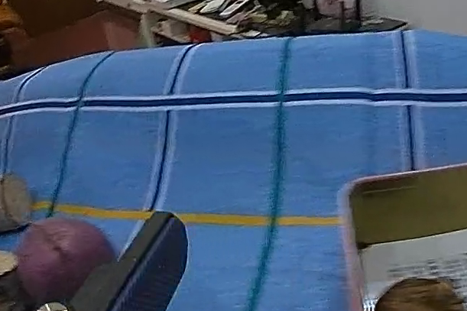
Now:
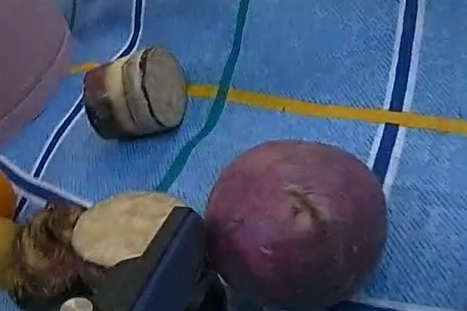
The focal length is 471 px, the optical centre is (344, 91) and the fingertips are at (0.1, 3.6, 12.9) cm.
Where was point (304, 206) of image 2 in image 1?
[55, 246]
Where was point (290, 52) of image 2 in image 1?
[93, 176]
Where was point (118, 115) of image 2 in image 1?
out of view
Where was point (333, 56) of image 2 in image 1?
[118, 178]
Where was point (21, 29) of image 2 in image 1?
out of view
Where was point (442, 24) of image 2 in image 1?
[184, 152]
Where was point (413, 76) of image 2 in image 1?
[165, 188]
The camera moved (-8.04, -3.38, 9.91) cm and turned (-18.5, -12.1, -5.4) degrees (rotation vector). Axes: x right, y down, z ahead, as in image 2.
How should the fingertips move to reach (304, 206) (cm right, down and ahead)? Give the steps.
Same point in image 1: (55, 246)
Lens distortion: too large to triangulate
Depth ~ 11.1 cm
Right of the camera = (x - centre x) * depth / focal length = (304 - 344) * 11.1 / 471 = -0.9 cm
Down from the camera = (y - centre y) * depth / focal length = (206 - 91) * 11.1 / 471 = 2.7 cm
Offset = (right, down, depth) - fingertips = (-0.9, 2.7, 11.1) - (0.1, 3.6, 12.9) = (-1.0, -0.9, -1.8) cm
Is that point where the fingertips would close? maybe
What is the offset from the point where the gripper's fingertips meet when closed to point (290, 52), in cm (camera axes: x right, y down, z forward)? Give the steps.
Same point in image 1: (93, 176)
Lens distortion: too large to triangulate
Depth ~ 20.9 cm
Right of the camera = (x - centre x) * depth / focal length = (290 - 344) * 20.9 / 471 = -2.4 cm
Down from the camera = (y - centre y) * depth / focal length = (52 - 91) * 20.9 / 471 = -1.7 cm
Offset = (right, down, depth) - fingertips = (-2.4, -1.7, 20.9) - (0.1, 3.6, 12.9) = (-2.5, -5.3, 8.0) cm
Is that point where the fingertips would close? no
